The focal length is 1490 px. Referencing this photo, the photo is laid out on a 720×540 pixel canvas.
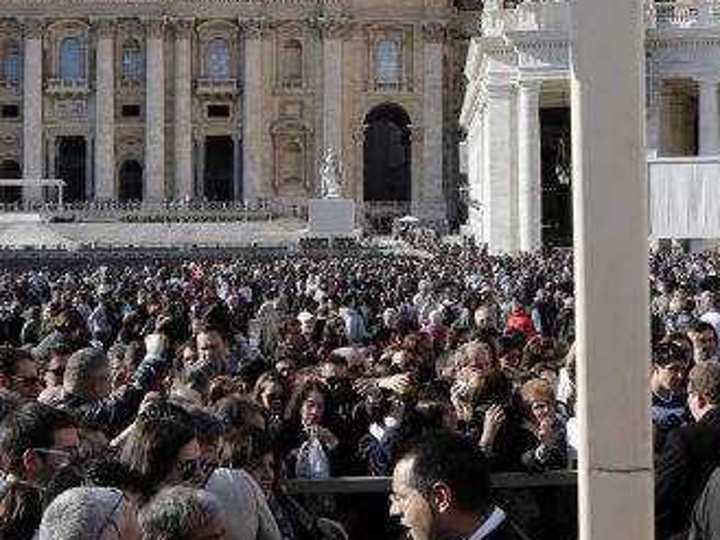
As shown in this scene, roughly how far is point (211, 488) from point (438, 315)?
46.9ft

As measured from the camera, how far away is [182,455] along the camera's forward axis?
6.10 metres

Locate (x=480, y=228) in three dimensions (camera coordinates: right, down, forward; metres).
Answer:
(4.51, -1.55, 55.32)

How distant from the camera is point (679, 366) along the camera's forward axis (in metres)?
9.85

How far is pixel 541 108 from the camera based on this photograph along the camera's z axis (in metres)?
53.7

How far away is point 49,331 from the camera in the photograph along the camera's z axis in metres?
17.4

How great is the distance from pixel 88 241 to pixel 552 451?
5828 centimetres

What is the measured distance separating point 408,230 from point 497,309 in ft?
143

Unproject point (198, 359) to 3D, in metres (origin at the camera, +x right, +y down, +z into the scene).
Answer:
(-1.35, 0.76, 13.02)

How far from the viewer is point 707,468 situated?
716 cm

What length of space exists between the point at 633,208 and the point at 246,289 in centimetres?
2679

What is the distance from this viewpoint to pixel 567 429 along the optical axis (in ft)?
31.2

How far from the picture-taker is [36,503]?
5.89 metres

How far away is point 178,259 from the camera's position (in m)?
51.8

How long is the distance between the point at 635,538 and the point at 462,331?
1246 cm

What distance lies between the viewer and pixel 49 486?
20.1 ft

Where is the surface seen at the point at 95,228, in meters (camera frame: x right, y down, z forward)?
(-11.85, -1.90, 69.91)
